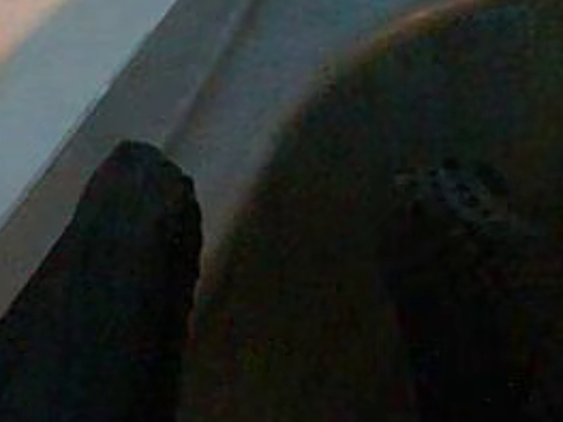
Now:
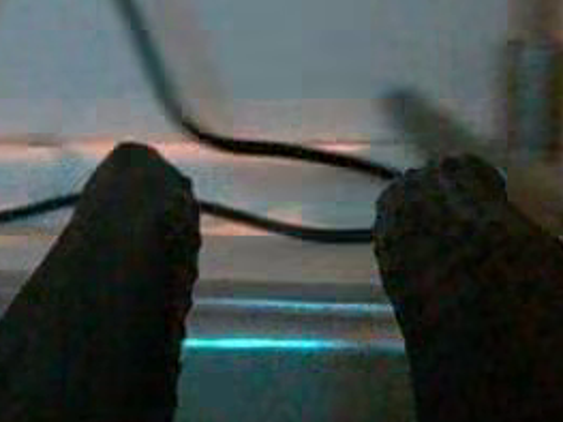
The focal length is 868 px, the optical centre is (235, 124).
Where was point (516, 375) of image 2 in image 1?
on the gripper
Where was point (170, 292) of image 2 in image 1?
on the gripper
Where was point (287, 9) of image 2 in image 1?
out of view
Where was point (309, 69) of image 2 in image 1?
out of view
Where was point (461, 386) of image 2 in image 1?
on the gripper
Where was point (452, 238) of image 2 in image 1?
on the gripper
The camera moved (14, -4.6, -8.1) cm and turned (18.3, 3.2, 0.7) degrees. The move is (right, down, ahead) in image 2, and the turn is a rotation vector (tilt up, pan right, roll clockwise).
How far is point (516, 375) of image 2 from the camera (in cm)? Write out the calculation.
Same point in image 1: it moves with the camera, so can't triangulate
Estimated depth ≈ 6.9 cm
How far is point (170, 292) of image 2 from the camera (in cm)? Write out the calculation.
Same point in image 1: it moves with the camera, so can't triangulate
Estimated depth ≈ 8.3 cm
